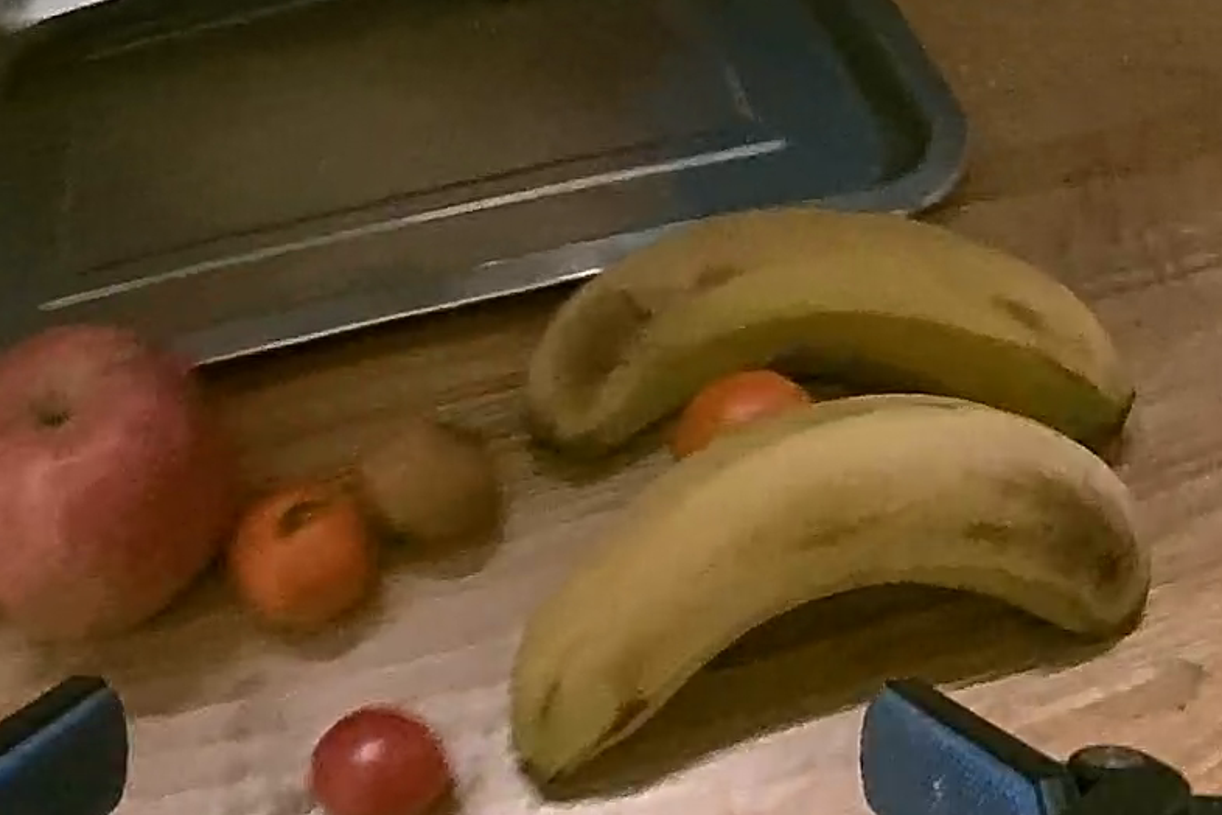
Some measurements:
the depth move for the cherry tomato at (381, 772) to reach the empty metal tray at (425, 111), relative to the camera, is farther
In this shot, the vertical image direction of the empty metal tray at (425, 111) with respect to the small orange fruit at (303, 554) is up.
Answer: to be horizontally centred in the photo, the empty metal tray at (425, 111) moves right.
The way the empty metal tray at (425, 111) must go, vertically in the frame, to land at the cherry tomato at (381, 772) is down.
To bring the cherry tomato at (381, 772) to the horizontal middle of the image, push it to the right.
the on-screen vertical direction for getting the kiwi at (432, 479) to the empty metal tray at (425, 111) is up
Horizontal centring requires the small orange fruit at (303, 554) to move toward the right.
